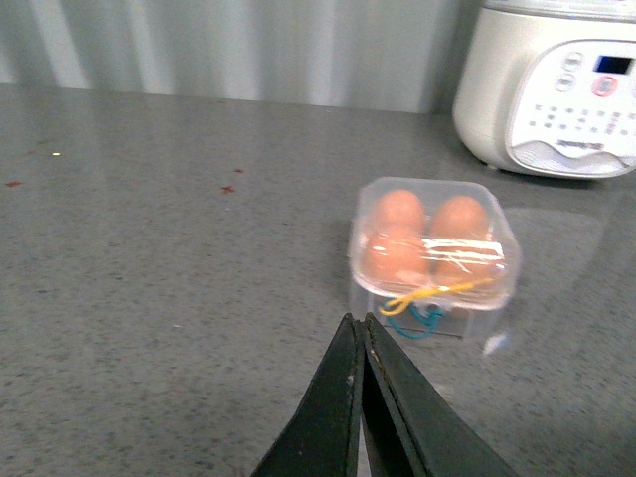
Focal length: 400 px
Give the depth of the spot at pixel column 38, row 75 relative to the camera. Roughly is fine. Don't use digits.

Seventy centimetres

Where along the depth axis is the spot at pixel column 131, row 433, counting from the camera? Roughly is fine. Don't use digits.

Nineteen centimetres

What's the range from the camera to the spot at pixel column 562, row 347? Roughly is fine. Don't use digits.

Twenty-five centimetres

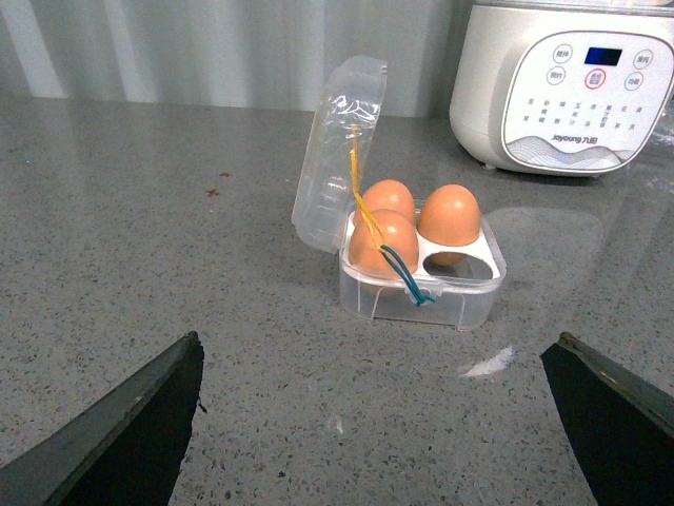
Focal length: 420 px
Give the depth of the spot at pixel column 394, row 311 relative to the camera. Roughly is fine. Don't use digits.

Twenty-six centimetres

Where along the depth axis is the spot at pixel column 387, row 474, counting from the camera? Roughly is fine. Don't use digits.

Eighteen centimetres

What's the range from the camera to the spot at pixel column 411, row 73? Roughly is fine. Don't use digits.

Sixty-seven centimetres

